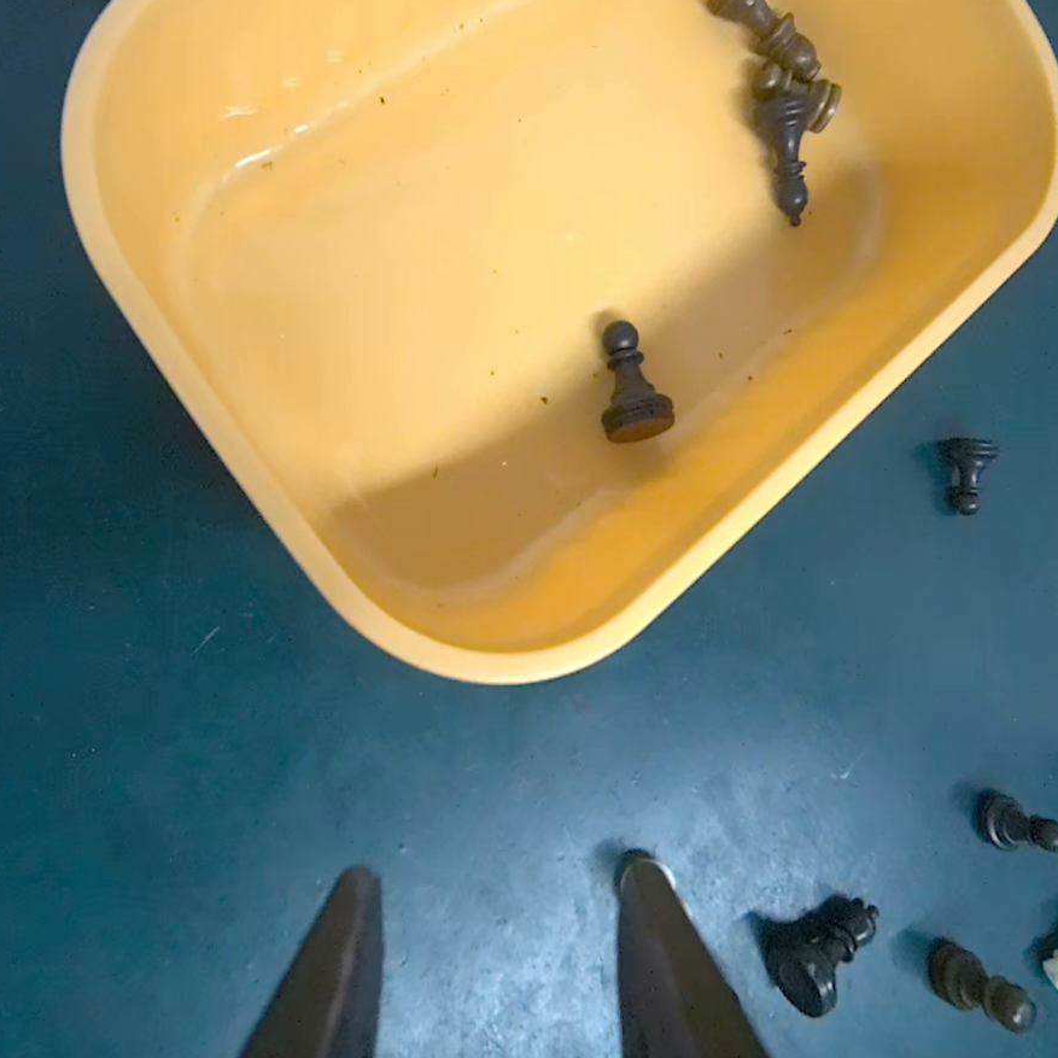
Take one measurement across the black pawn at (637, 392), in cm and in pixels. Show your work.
Actual size ≈ 3.2 cm
Endpoints: (637, 332), (637, 440)
Size in pixels = 440 − 332 = 108 px
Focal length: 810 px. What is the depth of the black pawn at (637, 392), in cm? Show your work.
Depth = focal length × actual size / size in pixels = 810 × 3.2 / 108 = 24.0 cm
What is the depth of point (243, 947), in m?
0.201
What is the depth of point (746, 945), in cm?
23.4
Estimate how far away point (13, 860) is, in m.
0.191
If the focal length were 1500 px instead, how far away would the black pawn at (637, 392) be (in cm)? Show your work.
Depth = focal length × actual size / size in pixels = 1500 × 3.2 / 108 = 44.4 cm
